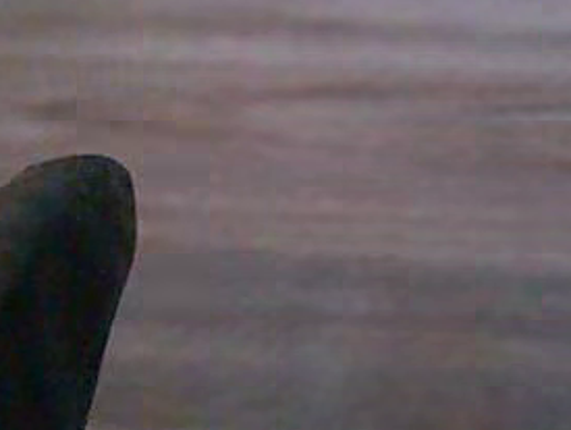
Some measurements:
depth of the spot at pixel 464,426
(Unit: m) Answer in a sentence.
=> The camera is separated from the spot at pixel 464,426 by 0.155m.
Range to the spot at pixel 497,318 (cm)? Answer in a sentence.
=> The range from the camera to the spot at pixel 497,318 is 17.5cm.
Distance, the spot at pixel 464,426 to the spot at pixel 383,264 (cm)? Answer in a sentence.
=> The Euclidean distance from the spot at pixel 464,426 to the spot at pixel 383,264 measures 4.5cm.
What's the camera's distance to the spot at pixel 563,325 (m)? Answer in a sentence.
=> Relative to the camera, the spot at pixel 563,325 sits at a depth of 0.173m.
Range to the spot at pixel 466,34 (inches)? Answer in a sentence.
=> The spot at pixel 466,34 has a depth from the camera of 10.8in.
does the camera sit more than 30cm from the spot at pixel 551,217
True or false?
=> false
